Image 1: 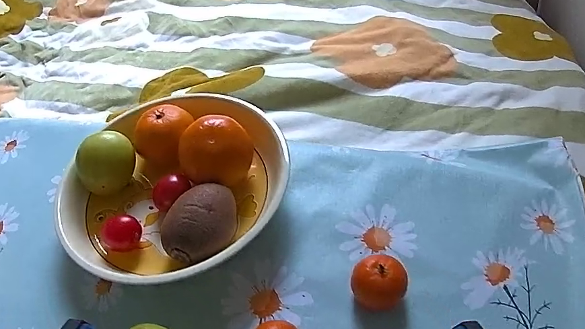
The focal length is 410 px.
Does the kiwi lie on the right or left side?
left
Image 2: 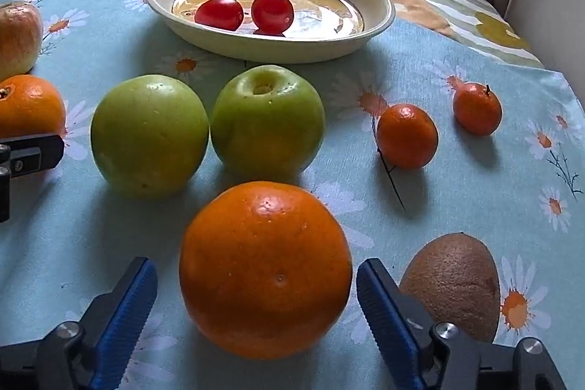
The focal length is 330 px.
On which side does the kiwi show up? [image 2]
right
